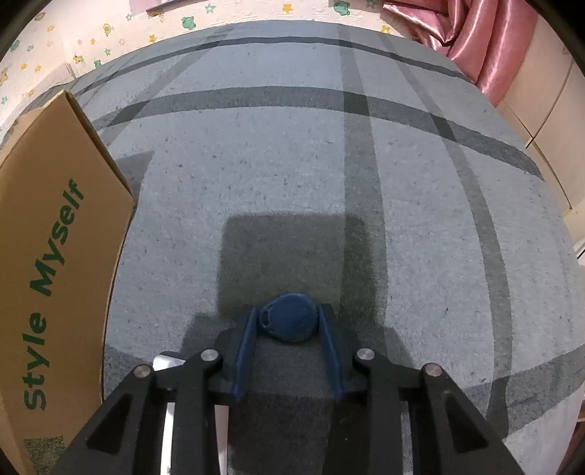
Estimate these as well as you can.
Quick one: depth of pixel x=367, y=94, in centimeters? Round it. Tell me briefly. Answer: The camera sees pixel x=367, y=94 at a depth of 23 centimeters.
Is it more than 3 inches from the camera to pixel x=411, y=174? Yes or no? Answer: yes
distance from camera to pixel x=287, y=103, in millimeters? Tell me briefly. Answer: The depth of pixel x=287, y=103 is 216 millimeters.
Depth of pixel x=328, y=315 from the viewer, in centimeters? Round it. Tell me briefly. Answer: Along the camera's viewing axis, pixel x=328, y=315 is 10 centimeters out.
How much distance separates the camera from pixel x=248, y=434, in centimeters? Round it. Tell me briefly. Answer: The distance between the lens and pixel x=248, y=434 is 8 centimeters.
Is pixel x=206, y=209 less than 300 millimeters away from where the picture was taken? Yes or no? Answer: yes
